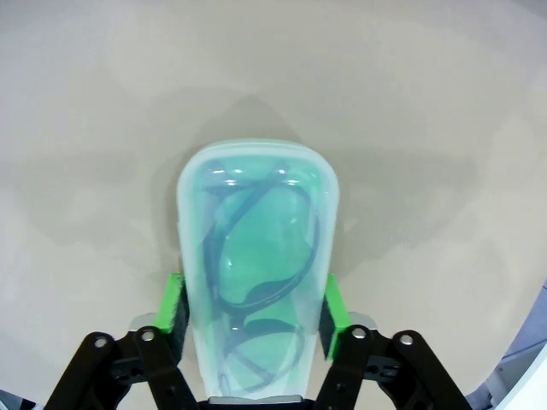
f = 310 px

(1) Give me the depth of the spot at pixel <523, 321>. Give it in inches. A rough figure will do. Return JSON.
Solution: {"answer_in": 8}
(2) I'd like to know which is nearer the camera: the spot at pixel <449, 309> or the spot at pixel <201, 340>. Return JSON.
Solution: {"answer": "spot at pixel <201, 340>"}
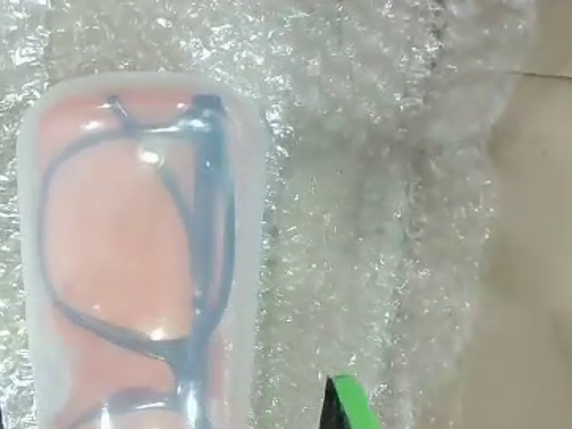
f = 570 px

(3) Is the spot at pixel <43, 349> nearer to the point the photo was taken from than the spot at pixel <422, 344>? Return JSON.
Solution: {"answer": true}
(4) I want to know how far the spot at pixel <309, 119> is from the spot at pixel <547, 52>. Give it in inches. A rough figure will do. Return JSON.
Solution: {"answer_in": 3}
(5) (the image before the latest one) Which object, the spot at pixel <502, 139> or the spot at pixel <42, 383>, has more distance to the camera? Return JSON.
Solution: {"answer": "spot at pixel <42, 383>"}
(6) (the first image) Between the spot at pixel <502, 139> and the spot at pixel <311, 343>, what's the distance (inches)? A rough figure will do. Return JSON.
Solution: {"answer_in": 6}
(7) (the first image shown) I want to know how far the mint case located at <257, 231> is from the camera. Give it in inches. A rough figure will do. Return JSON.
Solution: {"answer_in": 5}
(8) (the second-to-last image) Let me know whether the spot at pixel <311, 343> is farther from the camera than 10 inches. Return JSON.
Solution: {"answer": false}
